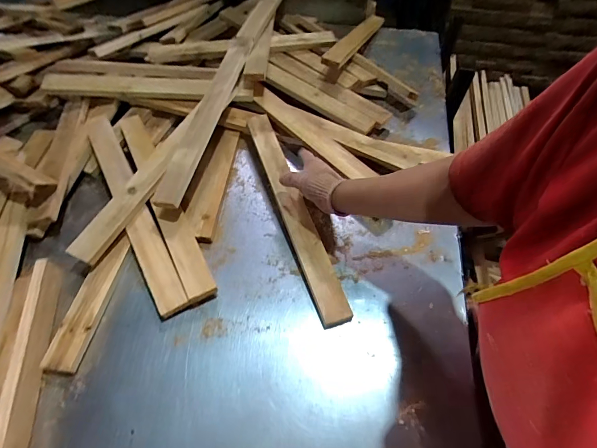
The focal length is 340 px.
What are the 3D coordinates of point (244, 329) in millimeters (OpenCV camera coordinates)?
(-92, 179, 572)

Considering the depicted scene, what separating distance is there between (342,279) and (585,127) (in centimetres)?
45.5

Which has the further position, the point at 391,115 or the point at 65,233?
the point at 391,115

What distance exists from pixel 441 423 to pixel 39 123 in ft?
3.732

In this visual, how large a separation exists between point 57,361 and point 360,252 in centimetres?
53.7

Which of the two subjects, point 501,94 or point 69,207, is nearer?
point 69,207

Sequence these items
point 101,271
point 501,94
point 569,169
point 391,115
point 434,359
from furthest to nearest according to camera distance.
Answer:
1. point 501,94
2. point 391,115
3. point 101,271
4. point 434,359
5. point 569,169

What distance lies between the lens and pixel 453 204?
464 mm

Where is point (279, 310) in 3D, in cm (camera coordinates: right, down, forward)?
(-3.2, 15.2, 59.0)

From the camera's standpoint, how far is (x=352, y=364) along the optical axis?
1.784 feet

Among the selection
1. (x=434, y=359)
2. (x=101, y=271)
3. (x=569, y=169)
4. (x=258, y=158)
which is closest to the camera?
(x=569, y=169)

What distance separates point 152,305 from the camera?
590mm

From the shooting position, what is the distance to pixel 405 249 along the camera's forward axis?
2.198 feet

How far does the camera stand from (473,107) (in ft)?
3.627

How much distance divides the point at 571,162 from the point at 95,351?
25.46 inches

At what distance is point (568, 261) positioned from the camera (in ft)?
0.682

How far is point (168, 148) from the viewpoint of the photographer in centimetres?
69.9

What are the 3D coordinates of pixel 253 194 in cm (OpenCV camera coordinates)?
(-9.9, -6.5, 75.2)

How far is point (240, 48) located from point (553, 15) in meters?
1.904

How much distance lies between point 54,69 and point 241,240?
706mm

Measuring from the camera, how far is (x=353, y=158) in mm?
752

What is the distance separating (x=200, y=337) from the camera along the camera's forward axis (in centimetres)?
56.3

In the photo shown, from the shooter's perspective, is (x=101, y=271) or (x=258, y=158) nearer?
(x=101, y=271)
